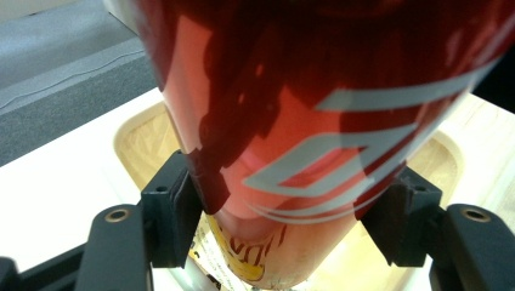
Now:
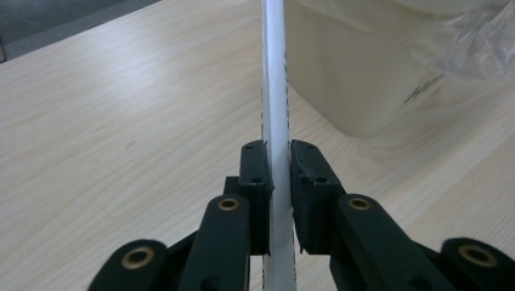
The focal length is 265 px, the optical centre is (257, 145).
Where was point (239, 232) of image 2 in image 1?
on the gripper
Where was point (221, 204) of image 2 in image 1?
on the gripper
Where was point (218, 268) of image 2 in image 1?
on the gripper
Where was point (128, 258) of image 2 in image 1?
on the gripper
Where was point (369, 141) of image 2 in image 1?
out of view
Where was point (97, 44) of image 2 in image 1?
out of view
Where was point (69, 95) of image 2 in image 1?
out of view
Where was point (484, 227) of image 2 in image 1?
out of view
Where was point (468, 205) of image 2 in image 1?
out of view
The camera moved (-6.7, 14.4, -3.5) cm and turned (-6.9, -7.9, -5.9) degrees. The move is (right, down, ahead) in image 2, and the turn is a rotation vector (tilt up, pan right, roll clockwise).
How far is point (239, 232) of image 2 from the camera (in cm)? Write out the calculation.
Match in image 1: it moves with the camera, so can't triangulate
Depth by eye ~ 6.2 cm
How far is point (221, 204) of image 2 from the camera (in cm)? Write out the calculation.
Match in image 1: it moves with the camera, so can't triangulate
Depth by eye ~ 7.3 cm
